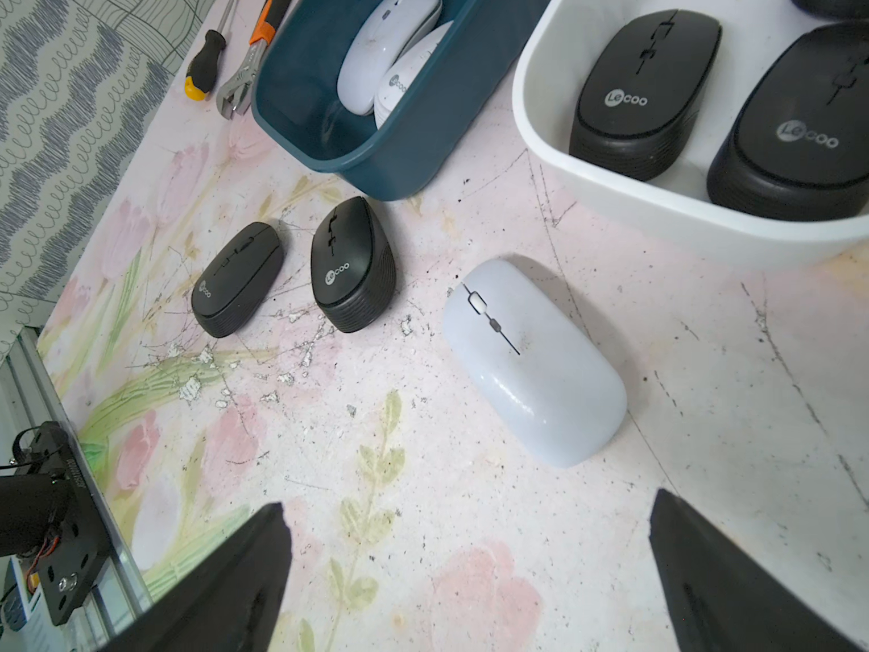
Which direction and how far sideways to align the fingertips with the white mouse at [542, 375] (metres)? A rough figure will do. right by 0.03 metres
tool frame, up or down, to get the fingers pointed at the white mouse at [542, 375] down
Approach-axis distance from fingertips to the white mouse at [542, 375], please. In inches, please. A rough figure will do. 3 inches
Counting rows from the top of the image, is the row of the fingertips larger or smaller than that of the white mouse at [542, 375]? larger
